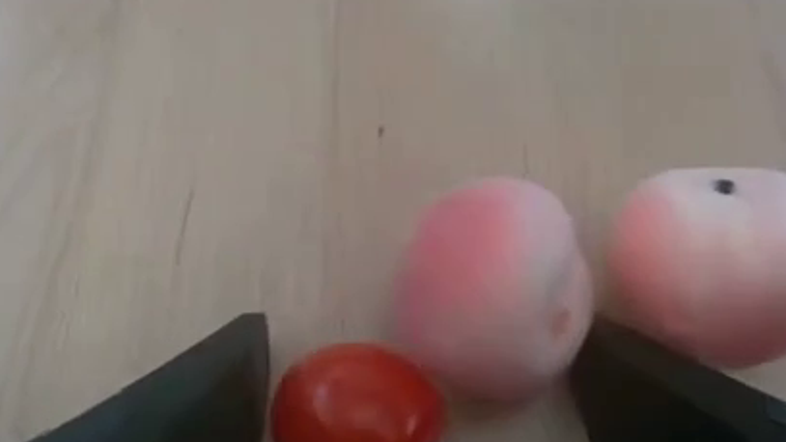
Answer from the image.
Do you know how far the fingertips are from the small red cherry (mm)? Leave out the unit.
27
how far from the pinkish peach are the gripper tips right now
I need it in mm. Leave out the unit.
28
